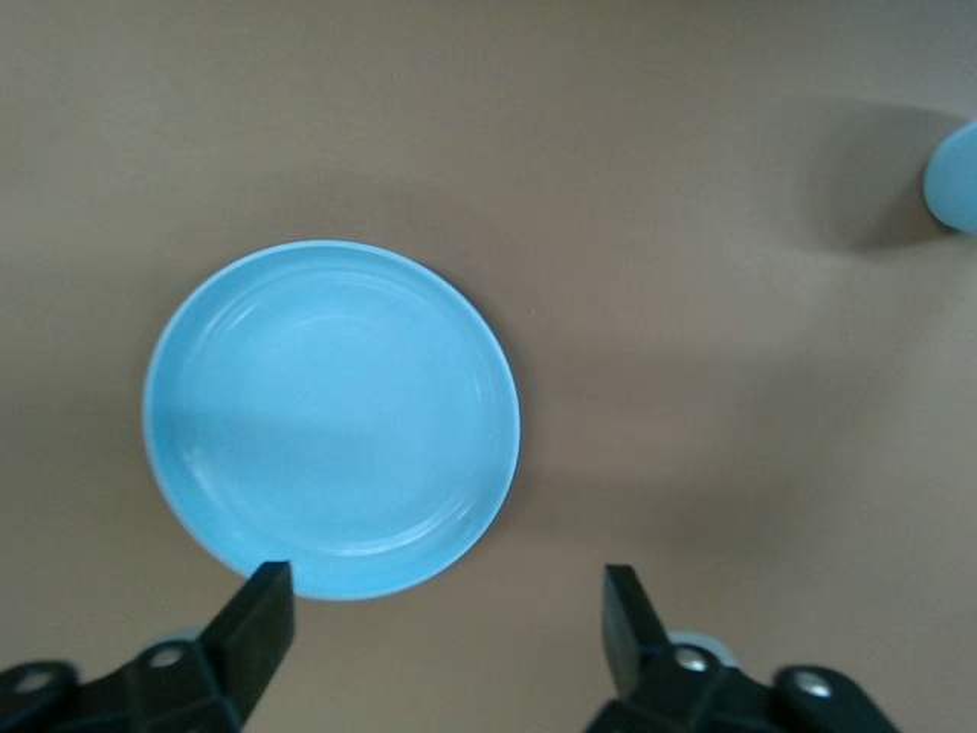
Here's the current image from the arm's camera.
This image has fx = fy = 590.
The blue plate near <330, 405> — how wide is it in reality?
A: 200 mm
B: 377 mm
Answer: A
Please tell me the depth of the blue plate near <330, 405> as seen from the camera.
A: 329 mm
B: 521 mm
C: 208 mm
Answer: A
